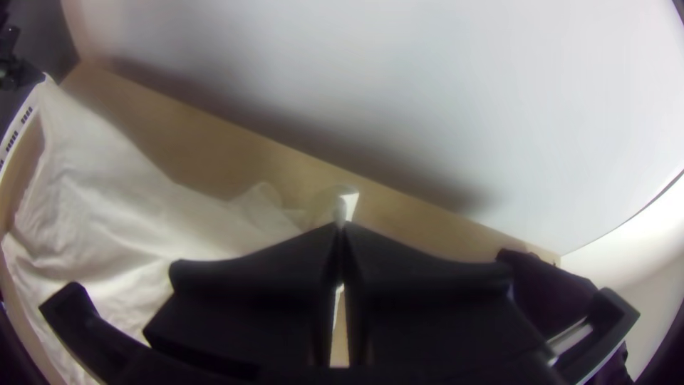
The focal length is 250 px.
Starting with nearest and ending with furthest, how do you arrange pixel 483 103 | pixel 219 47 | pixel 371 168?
pixel 483 103
pixel 219 47
pixel 371 168

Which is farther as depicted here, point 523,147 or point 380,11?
point 523,147

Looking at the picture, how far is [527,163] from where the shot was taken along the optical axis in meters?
0.307

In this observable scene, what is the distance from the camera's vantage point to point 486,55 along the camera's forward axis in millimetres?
221

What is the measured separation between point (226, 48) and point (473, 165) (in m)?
0.450

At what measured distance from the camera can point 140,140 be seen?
255 millimetres

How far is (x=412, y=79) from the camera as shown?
0.288m

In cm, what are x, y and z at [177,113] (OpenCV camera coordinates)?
(-23.8, -7.2, 29.0)

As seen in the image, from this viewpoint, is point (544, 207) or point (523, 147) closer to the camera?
point (523, 147)

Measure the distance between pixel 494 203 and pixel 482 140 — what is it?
17.3cm

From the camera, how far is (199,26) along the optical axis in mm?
315

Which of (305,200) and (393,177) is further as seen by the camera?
(393,177)

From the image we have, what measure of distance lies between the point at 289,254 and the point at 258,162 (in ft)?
0.736

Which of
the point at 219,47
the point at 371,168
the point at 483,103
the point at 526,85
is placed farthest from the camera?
the point at 371,168

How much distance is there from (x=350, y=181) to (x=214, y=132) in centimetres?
18.5

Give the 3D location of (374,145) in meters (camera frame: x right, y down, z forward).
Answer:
(0.053, -0.030, 0.409)

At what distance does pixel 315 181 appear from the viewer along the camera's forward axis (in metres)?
0.269

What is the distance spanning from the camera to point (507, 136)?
289mm

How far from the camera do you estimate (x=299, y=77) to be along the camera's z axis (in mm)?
348

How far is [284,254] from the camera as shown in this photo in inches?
2.45

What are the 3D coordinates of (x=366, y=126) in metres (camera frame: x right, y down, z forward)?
(0.037, -0.058, 0.382)

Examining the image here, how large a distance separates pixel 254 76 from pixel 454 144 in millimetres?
341
